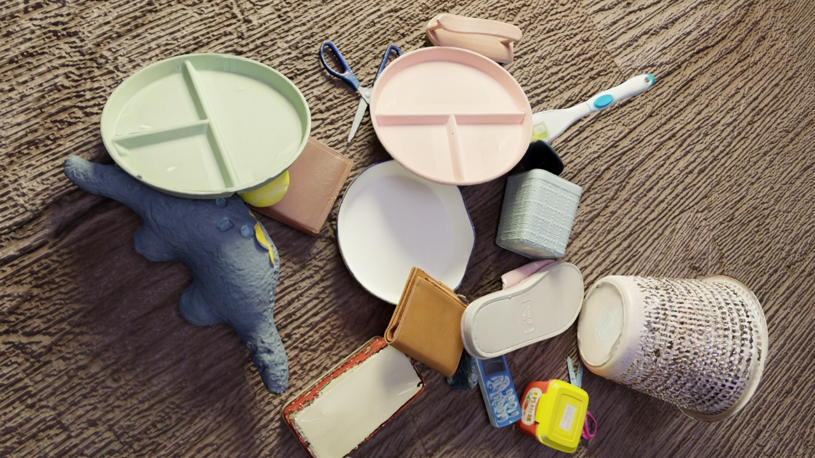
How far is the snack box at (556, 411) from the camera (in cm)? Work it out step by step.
Edge pixels: (561, 380), (543, 444)
Actual span ≈ 9.7 cm
Span in the image = √((561 − 543)² + (444 − 380)²) = 66 px
Focal length ≈ 580 px
Depth = focal length × actual span / span in the image = 580 × 9.7 / 66 = 85.2 cm
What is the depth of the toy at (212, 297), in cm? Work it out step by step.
Edge pixels: (78, 155), (276, 394)
Actual span ≈ 35.9 cm
Span in the image = √((276 − 78)² + (394 − 155)²) = 310 px
Depth = focal length × actual span / span in the image = 580 × 35.9 / 310 = 67.2 cm
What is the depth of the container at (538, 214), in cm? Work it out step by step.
Edge pixels: (548, 171), (524, 256)
Actual span ≈ 13.4 cm
Span in the image = √((548 − 524)² + (256 − 171)²) = 88 px
Depth = focal length × actual span / span in the image = 580 × 13.4 / 88 = 88.3 cm
